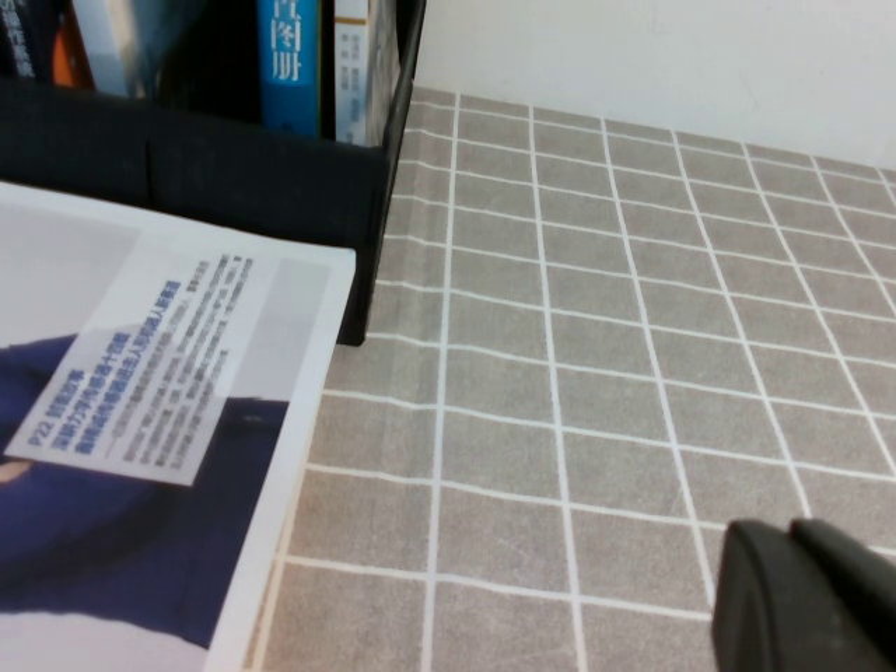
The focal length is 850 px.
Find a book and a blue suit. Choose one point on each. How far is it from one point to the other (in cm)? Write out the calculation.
Book: pixel (287, 21), depth ≈ 32.4 cm
Blue suit: pixel (135, 552), depth ≈ 22.0 cm
Gap across the image ≈ 17.8 cm
Depth gap = 32.4 − 22.0 = 10.4 cm
Distance = √(gap across the image² + depth gap²) = √(17.8² + 10.4²) = 20.6 cm
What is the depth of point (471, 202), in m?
0.472
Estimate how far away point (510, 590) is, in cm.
29.1
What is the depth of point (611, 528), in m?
0.319
